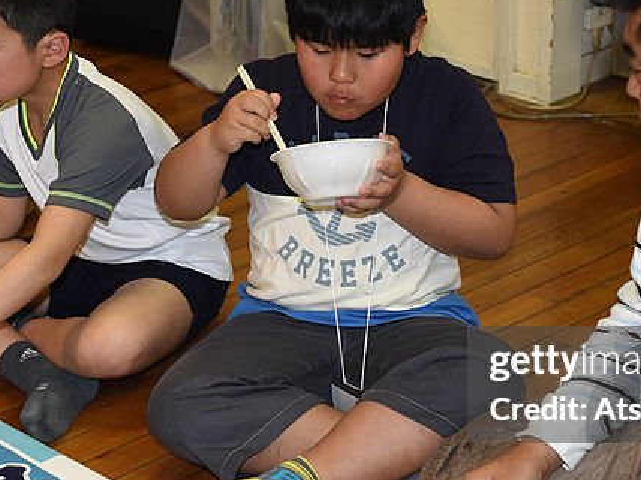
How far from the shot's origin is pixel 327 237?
2264 millimetres

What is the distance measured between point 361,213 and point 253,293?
32 centimetres

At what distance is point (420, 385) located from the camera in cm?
215

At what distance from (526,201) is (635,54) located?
1.63m

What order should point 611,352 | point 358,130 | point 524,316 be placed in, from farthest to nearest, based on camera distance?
1. point 524,316
2. point 358,130
3. point 611,352

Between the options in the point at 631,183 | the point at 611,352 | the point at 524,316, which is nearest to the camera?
the point at 611,352

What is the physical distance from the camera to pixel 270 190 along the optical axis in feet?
7.55

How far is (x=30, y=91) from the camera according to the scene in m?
2.42

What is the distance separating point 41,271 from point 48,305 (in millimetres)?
376

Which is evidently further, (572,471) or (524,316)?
(524,316)

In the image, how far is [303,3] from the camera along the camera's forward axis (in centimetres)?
205

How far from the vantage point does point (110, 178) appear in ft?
7.76

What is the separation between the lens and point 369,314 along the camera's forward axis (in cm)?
227

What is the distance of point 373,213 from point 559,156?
136 cm

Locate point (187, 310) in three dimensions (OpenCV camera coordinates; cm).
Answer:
(-21, 11, 251)

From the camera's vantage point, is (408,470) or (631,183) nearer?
(408,470)

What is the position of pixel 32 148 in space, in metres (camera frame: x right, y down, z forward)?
(-0.45, -0.14, 2.48)

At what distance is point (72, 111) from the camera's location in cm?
243

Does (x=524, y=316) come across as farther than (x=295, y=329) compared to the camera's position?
Yes

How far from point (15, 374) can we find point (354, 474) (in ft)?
2.08

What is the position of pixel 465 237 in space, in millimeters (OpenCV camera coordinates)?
(198, -4, 2159)

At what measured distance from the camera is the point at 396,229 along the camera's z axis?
226cm

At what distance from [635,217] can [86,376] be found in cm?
125
